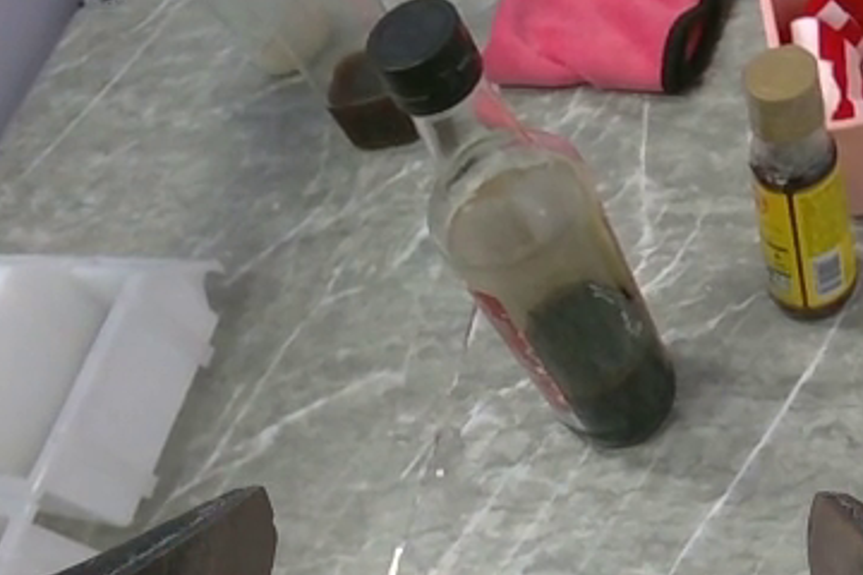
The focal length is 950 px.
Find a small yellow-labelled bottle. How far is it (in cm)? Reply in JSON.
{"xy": [801, 195], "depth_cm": 40.0}
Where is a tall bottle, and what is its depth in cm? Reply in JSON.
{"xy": [518, 224], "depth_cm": 33.6}
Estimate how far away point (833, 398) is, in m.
0.458
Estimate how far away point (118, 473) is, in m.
0.541
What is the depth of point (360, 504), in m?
0.515
